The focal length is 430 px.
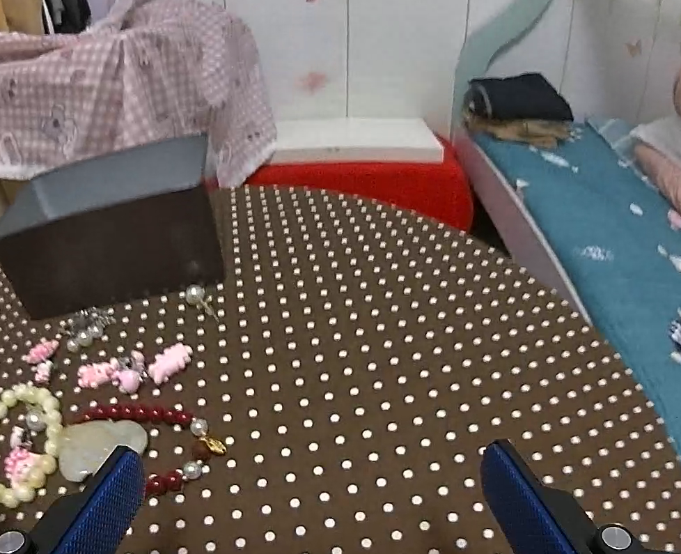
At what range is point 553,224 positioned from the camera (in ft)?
2.870

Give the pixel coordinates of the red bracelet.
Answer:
(150, 414)

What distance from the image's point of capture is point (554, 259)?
2.664 ft

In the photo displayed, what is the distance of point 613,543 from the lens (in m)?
0.060

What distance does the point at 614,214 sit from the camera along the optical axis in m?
0.925

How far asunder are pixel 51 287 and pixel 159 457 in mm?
139

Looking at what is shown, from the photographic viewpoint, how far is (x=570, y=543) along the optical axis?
0.211 feet

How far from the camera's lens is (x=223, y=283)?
0.844 ft

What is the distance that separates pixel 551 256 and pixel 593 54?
3.486 feet

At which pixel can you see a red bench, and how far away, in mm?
[363,175], 1244 mm

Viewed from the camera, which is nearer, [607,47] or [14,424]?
[14,424]

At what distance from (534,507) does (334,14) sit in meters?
1.497

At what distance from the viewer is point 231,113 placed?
1081mm

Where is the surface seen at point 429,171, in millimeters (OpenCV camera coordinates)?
(266, -318, 1241)

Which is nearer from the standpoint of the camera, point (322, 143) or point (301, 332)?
point (301, 332)

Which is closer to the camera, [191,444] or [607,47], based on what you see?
[191,444]

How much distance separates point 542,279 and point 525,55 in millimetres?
939

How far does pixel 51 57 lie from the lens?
619mm

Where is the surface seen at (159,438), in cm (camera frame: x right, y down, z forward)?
(-8.1, 7.1, 17.1)
